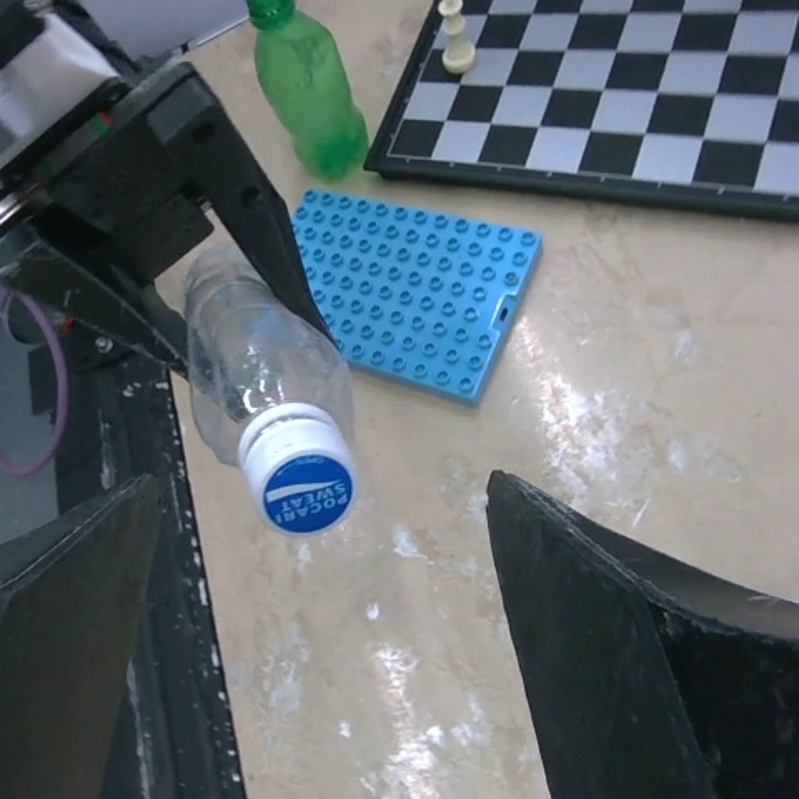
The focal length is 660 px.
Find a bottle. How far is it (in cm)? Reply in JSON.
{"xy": [270, 382], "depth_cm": 20.1}
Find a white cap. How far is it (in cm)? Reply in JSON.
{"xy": [297, 461], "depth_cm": 16.9}
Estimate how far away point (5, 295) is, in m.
0.61
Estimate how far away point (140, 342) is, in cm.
24.7
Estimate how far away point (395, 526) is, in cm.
42.0
